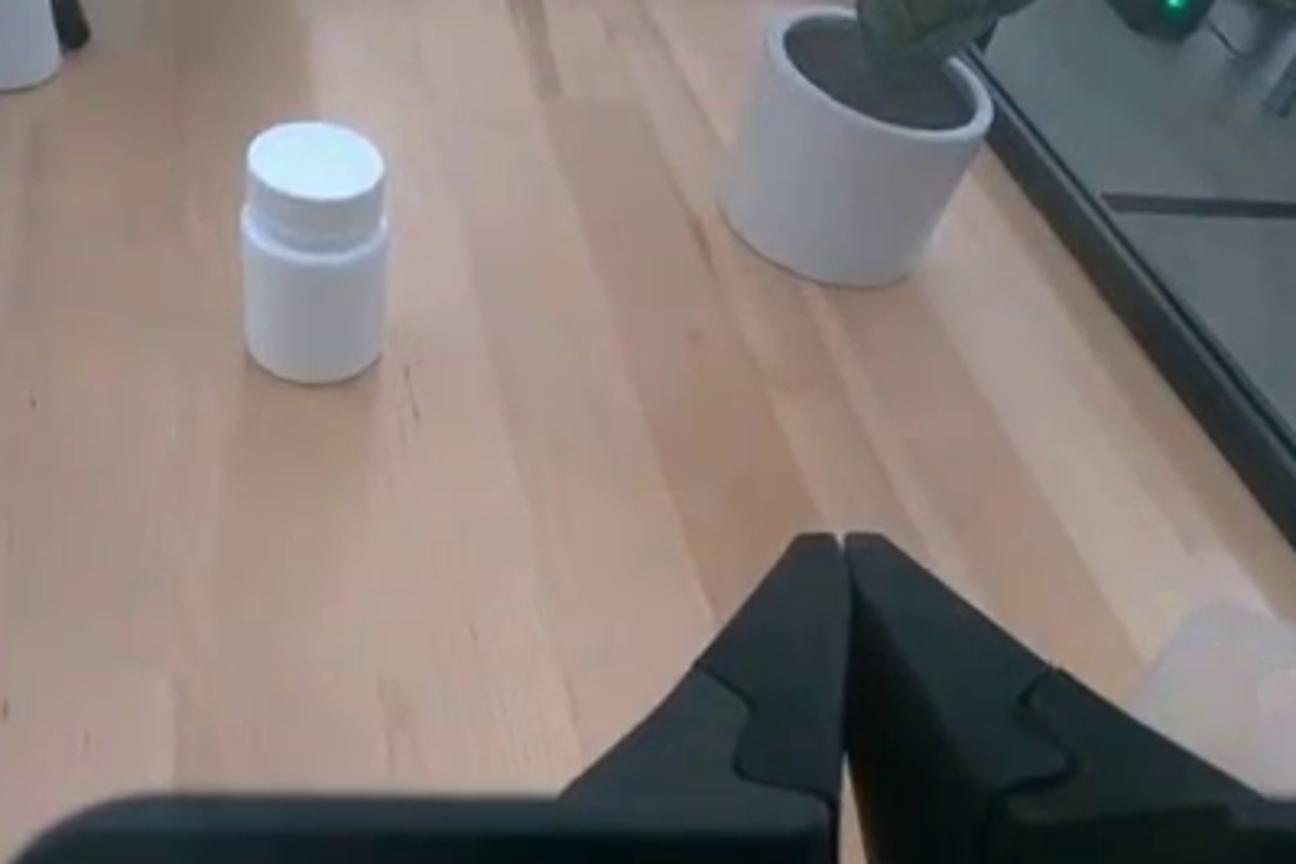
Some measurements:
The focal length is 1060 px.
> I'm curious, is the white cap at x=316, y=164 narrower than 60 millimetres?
Yes
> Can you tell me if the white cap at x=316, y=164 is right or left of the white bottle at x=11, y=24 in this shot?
right
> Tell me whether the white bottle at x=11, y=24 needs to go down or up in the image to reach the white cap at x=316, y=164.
down
